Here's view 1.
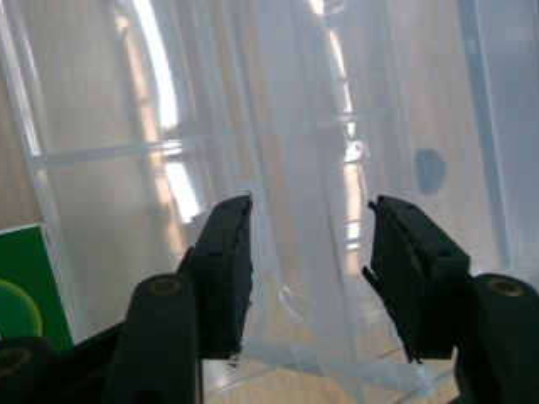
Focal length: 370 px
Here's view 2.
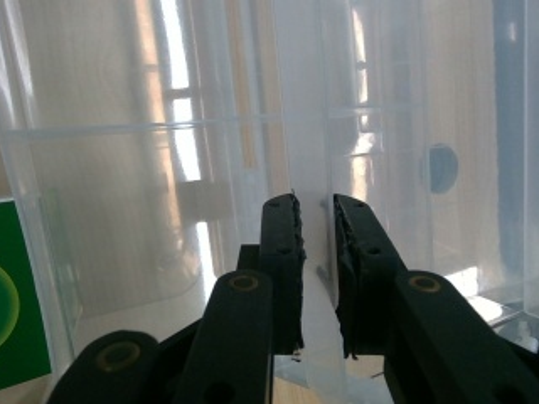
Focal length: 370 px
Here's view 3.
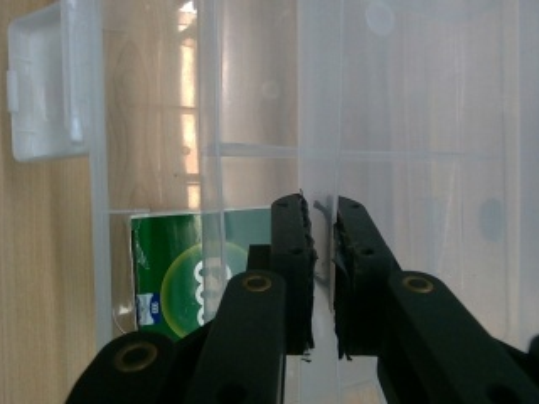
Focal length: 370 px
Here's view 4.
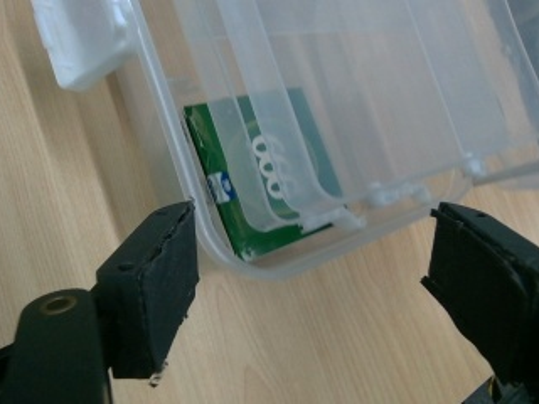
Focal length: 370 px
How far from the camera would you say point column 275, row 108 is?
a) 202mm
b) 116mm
a
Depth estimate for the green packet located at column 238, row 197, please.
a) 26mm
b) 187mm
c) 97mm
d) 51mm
b
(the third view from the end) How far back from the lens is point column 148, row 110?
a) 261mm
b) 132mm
a
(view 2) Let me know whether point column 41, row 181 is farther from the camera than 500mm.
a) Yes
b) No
b
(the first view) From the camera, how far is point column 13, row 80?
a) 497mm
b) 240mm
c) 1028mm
b
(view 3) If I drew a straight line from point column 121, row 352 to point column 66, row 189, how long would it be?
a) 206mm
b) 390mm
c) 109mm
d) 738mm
a
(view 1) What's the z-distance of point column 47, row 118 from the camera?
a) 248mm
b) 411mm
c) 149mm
a
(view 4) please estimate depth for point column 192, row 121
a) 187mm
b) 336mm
a
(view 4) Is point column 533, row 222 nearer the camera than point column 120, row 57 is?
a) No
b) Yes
a
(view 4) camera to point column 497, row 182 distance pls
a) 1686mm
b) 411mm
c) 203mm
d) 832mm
b
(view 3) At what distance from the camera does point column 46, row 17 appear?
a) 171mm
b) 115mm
a
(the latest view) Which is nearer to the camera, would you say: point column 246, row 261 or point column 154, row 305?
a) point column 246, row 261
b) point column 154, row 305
b
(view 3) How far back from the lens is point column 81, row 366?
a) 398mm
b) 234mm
b
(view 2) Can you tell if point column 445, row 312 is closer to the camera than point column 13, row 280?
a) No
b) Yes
b
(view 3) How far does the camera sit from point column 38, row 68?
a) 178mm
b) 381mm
a
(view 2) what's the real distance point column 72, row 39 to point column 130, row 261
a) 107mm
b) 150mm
b
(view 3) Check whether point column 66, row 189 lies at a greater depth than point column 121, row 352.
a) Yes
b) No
a
